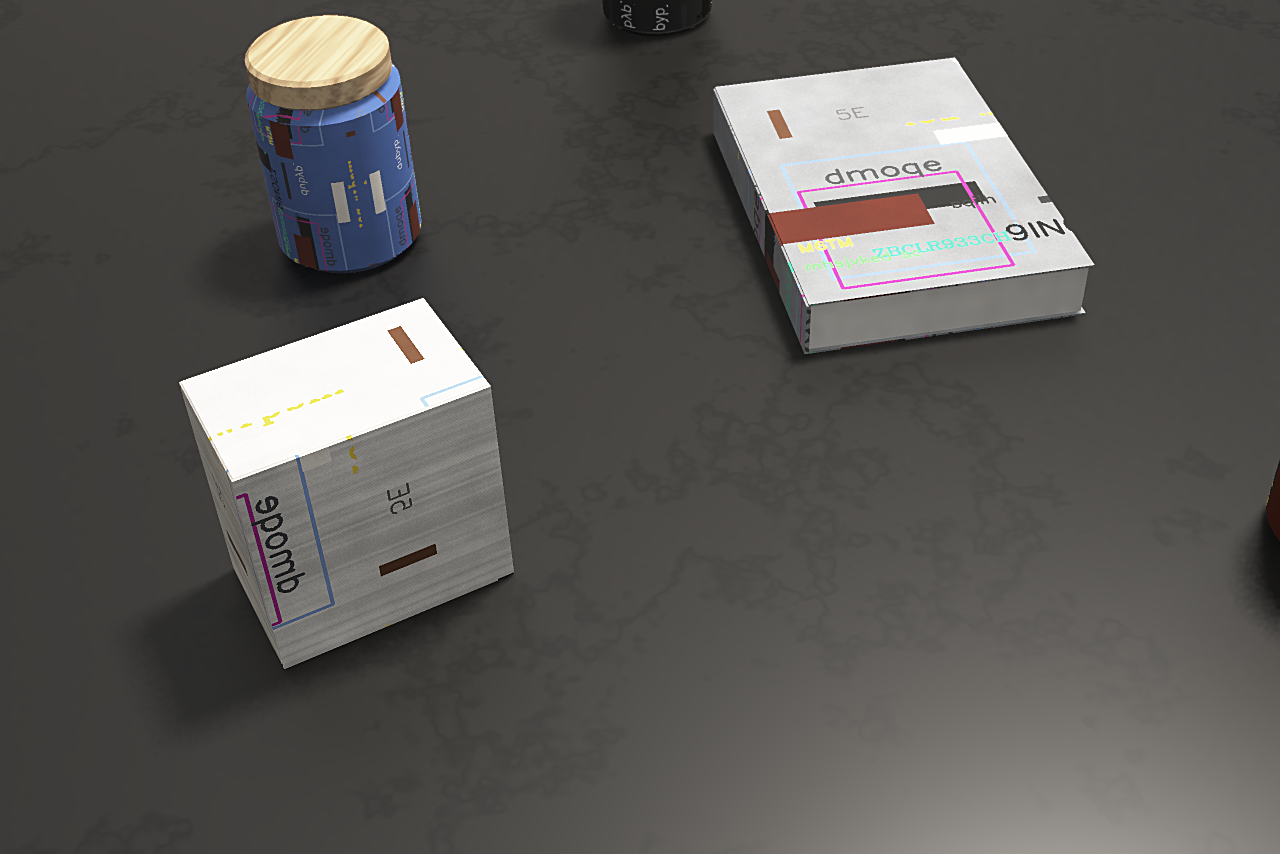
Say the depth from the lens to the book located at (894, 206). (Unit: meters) 0.764
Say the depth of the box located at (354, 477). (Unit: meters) 0.560
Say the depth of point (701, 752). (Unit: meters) 0.565
